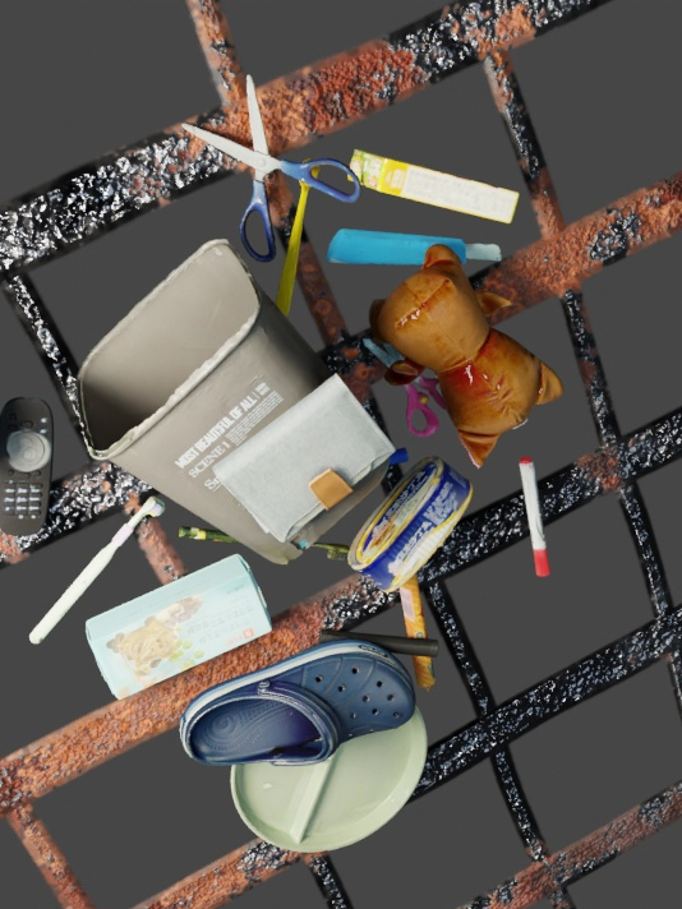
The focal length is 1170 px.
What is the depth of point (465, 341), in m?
1.083
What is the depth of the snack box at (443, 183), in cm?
109.4
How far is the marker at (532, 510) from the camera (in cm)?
129.8
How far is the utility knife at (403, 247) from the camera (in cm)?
114.9
